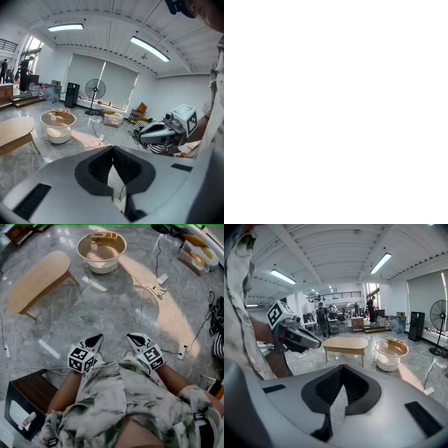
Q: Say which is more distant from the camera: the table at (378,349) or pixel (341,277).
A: pixel (341,277)
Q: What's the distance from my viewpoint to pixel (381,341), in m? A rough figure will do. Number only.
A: 1.2
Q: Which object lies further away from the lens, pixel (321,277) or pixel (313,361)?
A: pixel (321,277)
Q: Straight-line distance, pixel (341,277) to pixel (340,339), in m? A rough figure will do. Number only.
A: 3.3
